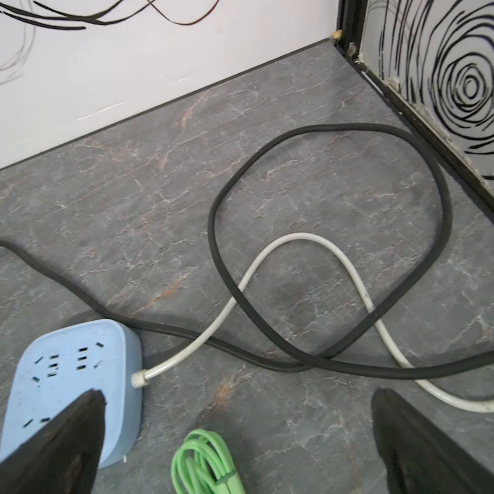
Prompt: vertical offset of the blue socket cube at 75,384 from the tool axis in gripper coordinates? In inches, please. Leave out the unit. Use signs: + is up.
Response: -3.7

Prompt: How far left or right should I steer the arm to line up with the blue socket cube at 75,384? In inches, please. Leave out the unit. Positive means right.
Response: -4.9

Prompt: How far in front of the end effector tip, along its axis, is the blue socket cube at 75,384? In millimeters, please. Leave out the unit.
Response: 80

